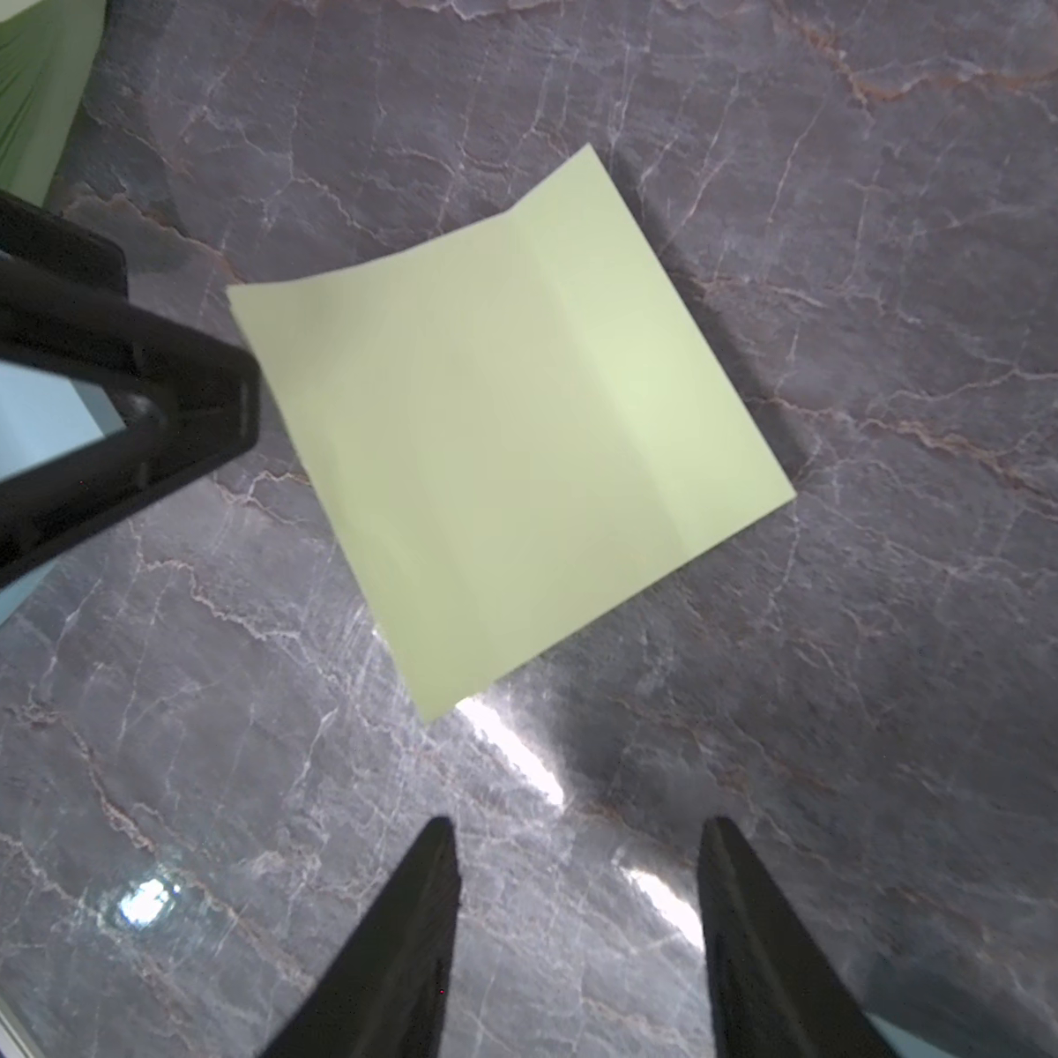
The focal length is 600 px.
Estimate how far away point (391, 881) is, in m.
0.080
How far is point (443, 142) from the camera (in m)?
0.140
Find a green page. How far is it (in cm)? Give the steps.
Pixel: (532, 446)
Edge pixels: (434, 241), (609, 608)
Size in the image = √((609 − 434)² + (608 − 241)²) = 407 px
True size ≈ 8.6 cm
Distance = focal length × true size / size in the image = 600 × 8.6 / 407 = 12.7 cm
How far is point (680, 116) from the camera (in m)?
0.128
